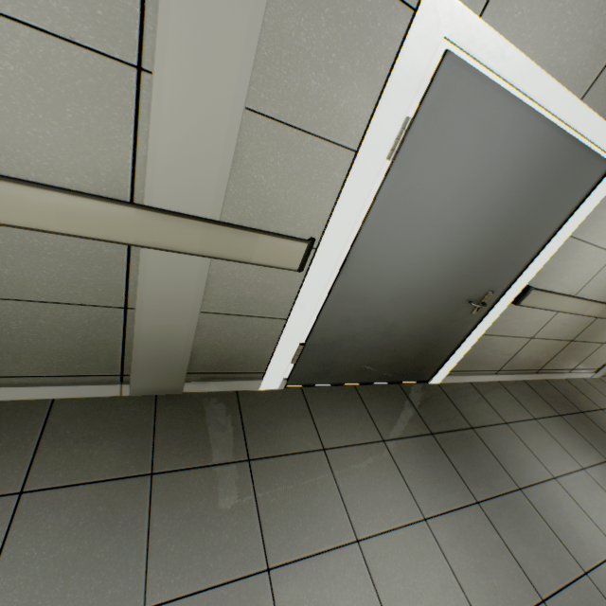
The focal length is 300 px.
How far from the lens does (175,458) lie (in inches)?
63.3

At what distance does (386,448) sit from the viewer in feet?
7.03

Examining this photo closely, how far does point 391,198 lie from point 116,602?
6.71 ft

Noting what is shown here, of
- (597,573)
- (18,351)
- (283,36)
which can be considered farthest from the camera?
(597,573)

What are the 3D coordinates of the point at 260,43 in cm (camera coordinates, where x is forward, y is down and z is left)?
(102, -87, 14)

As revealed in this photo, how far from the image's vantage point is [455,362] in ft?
9.29

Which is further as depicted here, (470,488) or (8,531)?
(470,488)

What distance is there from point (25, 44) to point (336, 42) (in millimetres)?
951

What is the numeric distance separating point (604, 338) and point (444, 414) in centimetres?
272

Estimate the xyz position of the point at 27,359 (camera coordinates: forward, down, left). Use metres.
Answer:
(1.47, 0.27, 1.33)

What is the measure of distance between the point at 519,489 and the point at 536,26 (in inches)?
111

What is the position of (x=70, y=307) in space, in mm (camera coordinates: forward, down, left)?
(1371, 19, 1052)

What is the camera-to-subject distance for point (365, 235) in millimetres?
1614

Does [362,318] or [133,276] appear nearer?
[133,276]

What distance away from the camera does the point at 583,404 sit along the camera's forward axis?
12.1 feet

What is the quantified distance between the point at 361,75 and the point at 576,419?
416 cm

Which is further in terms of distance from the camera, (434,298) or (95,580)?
(434,298)

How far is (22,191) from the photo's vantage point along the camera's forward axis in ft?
3.35

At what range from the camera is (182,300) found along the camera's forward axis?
4.93 ft

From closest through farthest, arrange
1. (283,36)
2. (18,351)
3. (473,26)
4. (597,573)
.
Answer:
1. (283,36)
2. (473,26)
3. (18,351)
4. (597,573)

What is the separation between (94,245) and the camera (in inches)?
48.8

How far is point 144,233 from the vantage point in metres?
1.23

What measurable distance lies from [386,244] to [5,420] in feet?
7.00
